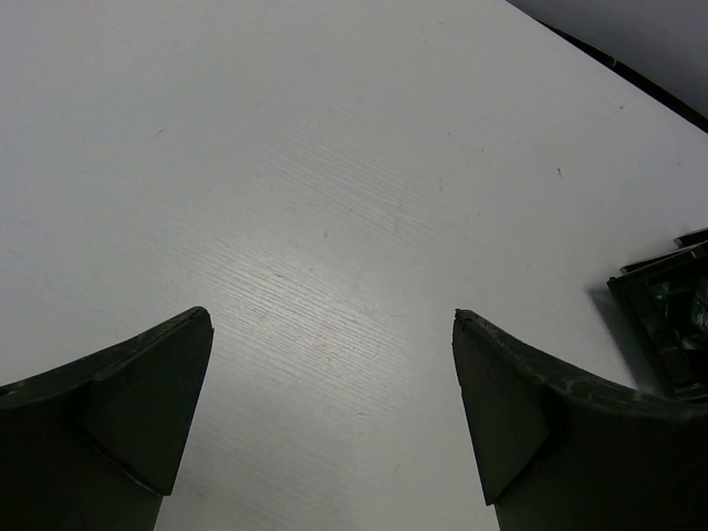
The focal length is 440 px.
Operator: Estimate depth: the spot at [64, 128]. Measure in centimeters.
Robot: 32.4
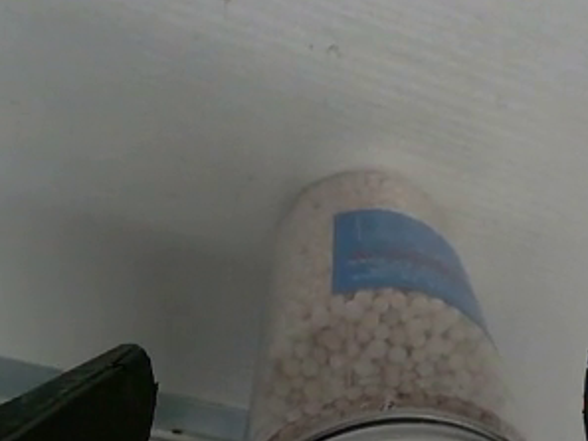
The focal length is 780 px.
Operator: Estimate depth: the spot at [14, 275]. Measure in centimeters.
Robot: 26.7
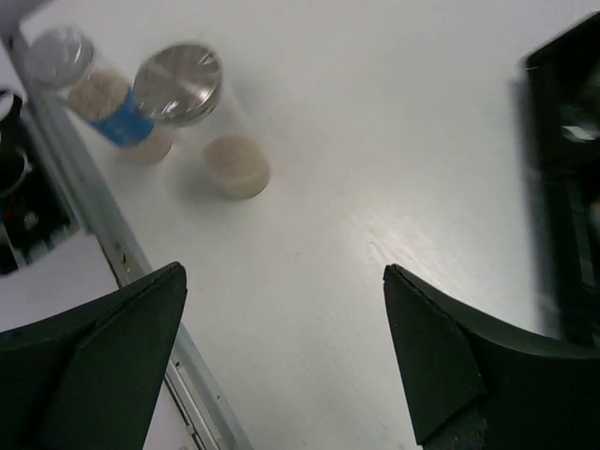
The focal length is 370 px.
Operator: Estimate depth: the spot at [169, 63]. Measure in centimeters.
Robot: 27.2
